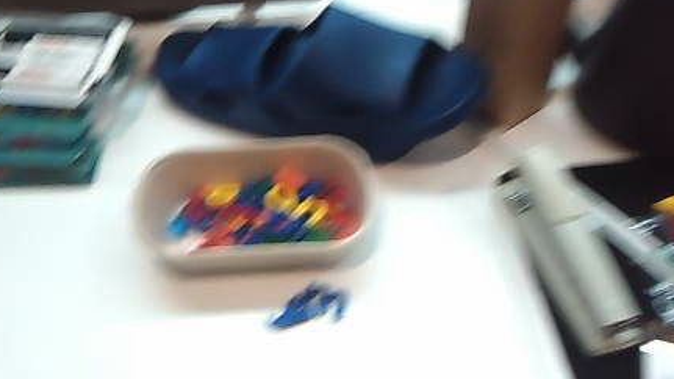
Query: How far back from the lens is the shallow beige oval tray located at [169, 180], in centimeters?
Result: 60.4 centimeters
